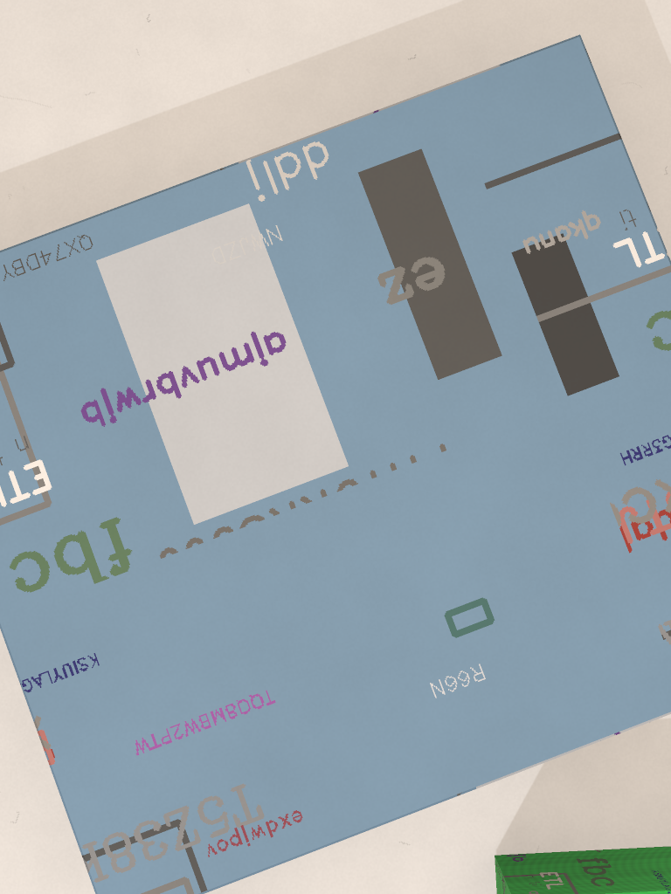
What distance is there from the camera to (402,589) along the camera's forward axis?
227 mm

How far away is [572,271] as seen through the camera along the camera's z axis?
23.1 centimetres

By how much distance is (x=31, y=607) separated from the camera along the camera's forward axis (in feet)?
0.746

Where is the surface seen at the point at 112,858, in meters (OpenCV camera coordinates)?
(-0.056, 0.103, 0.225)

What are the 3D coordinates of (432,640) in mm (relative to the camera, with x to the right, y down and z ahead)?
(24, 49, 227)

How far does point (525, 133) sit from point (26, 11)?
14.8 cm

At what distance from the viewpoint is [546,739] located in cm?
22.6

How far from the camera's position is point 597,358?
9.06 inches

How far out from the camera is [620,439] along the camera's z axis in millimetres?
229

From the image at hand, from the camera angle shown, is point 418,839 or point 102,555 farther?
point 418,839

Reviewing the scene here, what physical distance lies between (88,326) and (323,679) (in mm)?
108

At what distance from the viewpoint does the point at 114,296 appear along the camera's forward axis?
231 mm

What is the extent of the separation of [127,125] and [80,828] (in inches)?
7.54

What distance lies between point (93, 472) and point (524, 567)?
112 millimetres

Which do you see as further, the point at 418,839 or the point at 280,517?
the point at 418,839

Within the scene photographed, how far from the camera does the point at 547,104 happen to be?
0.233 metres

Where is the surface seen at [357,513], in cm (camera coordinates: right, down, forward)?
(0.6, 1.7, 22.8)

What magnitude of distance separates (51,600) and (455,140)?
157 millimetres

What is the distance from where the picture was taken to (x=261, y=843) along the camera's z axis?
0.225 meters

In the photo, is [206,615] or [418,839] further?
[418,839]

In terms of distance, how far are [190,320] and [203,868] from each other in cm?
13.8
